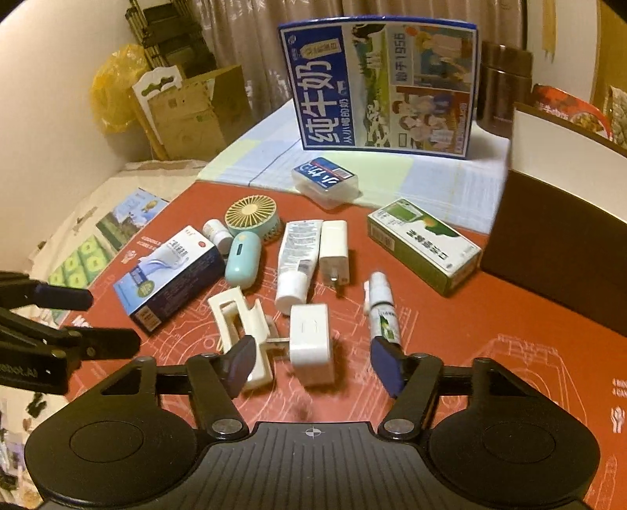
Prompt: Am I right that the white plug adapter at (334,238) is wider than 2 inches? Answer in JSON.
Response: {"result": false}

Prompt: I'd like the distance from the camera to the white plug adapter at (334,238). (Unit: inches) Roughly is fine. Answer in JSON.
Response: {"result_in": 11}

